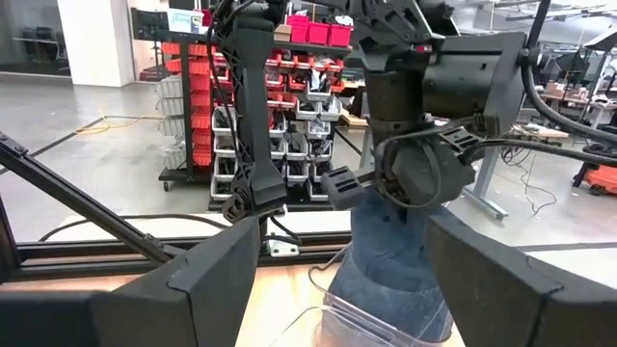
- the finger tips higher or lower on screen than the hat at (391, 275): Higher
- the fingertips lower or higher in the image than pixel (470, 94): Lower
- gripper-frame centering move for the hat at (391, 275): Right 3.4 in, then down 7.3 in
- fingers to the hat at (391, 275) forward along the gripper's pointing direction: 8.2 in
